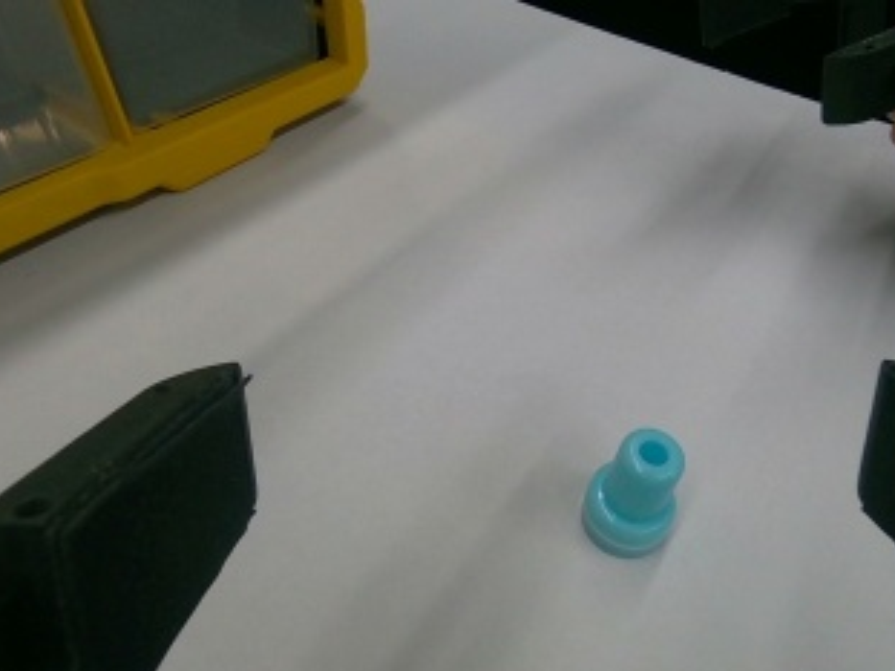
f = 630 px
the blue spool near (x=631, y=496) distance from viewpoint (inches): 7
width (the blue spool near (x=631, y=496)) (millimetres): 24
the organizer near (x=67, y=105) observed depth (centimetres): 24
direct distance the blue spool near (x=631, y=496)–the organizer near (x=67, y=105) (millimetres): 251
